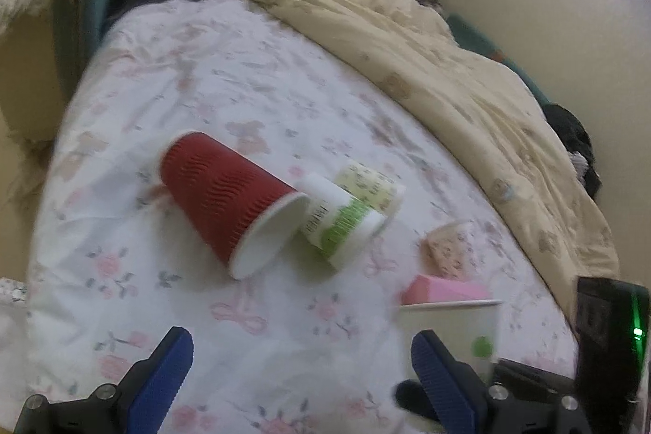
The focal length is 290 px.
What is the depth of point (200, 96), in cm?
31.5
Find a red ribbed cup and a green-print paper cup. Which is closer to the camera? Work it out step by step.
Red ribbed cup: pixel (228, 196), depth ≈ 19.9 cm
Green-print paper cup: pixel (340, 225), depth ≈ 24.6 cm
Compare the depths: 19.9 < 24.6
Closer: red ribbed cup
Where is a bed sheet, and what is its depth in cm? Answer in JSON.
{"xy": [285, 432], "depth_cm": 19.7}
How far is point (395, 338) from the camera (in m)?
0.281
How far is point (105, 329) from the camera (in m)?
0.171
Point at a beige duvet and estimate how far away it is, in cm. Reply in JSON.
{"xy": [477, 107], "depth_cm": 54.9}
